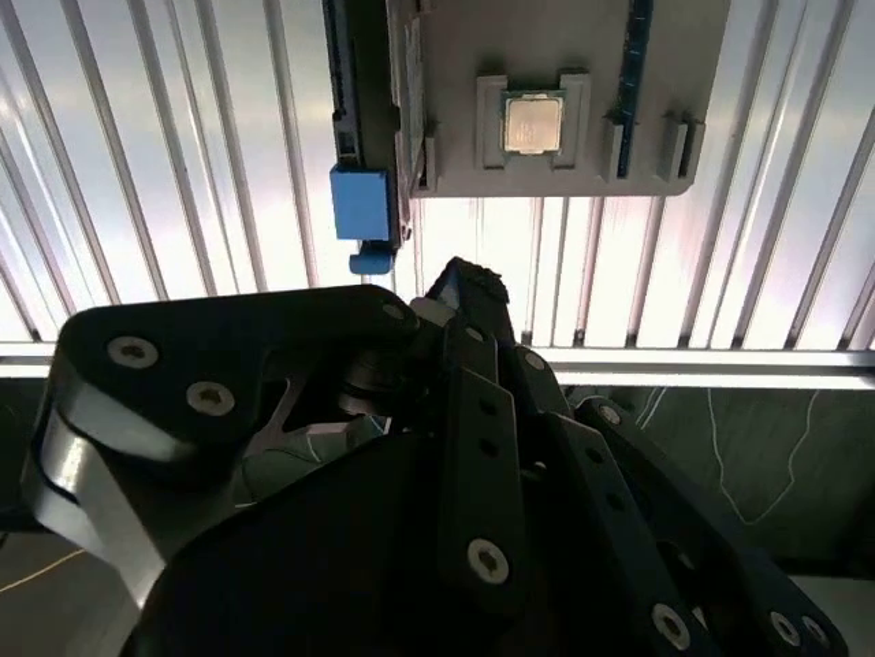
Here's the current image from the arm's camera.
Test: the processor chip width greater than 2cm? Yes or no?
=> Yes.
distance camera the processor chip
Give it in cm.
=> I'd estimate 31.3cm.
